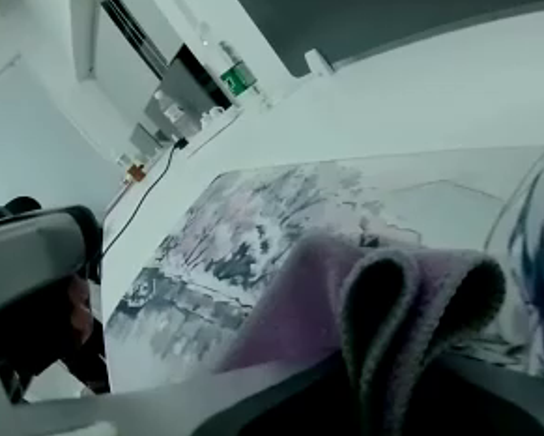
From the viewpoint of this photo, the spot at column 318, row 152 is 288 millimeters away.
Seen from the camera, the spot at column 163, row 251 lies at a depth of 421 millimeters.
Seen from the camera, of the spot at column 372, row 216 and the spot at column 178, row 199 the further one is the spot at column 178, row 199.
